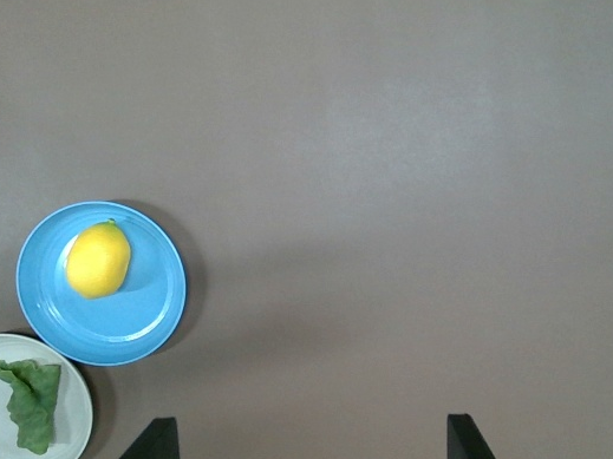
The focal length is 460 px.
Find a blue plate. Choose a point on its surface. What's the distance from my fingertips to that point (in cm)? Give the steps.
Where the fingertips would meet: at (314, 421), depth ~ 16.4 cm
Blue plate: at (117, 329), depth ~ 54.6 cm
Forward = object depth - fingertip depth = 54.6 - 16.4 = 38.2 cm
Right of the fingertips ~ -26.2 cm
Down from the fingertips ~ 2.9 cm
Total distance = sqrt(forward**2 + right**2 + down**2) = sqrt(38.2**2 + (-26.2)**2 + 2.9**2) = 46.4 cm
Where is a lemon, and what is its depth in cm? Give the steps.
Position in the image: (98, 258)
Edges: (87, 229), (109, 294)
Size in the image = sqrt((109 - 87)**2 + (294 - 229)**2) = 69 px
Actual size ~ 7.5 cm
Depth = focal length * actual size / size in the image = 460 * 7.5 / 69 = 50.0 cm
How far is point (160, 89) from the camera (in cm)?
52.7
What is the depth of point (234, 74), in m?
0.53
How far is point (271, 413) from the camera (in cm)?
57.3
